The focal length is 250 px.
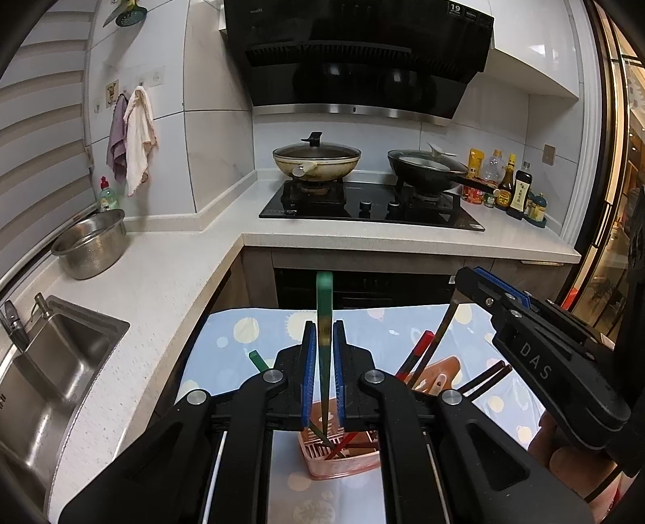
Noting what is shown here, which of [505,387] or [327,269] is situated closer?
[505,387]

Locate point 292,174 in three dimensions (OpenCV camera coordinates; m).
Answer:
(-0.103, -0.298, 0.812)

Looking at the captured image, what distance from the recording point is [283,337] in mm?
434

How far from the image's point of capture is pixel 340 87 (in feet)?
2.714

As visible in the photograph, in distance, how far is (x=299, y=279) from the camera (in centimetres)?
76.7

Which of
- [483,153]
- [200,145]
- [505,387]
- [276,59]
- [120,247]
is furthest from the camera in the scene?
[483,153]

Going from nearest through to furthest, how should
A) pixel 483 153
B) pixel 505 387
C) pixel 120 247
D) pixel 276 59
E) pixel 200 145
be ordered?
pixel 505 387 → pixel 120 247 → pixel 200 145 → pixel 276 59 → pixel 483 153

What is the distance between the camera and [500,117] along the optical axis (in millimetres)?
881

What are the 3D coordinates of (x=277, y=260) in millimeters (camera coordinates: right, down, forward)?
(-130, -5, 723)

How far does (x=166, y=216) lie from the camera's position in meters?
0.657

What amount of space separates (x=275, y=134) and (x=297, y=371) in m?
1.178

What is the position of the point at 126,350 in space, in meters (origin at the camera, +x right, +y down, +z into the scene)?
(-0.333, 0.149, 0.308)

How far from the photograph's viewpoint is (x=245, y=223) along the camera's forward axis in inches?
28.29

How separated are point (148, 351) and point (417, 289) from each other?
73.9cm

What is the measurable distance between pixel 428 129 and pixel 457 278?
1115 millimetres

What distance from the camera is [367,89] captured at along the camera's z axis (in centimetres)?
82.3

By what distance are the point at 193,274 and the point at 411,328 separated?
472mm

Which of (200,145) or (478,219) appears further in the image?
(478,219)

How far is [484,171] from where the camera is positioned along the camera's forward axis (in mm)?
1003

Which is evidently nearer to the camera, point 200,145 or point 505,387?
point 505,387

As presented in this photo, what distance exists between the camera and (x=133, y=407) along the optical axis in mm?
228

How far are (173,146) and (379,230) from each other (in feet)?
2.077

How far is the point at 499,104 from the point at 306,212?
1155mm
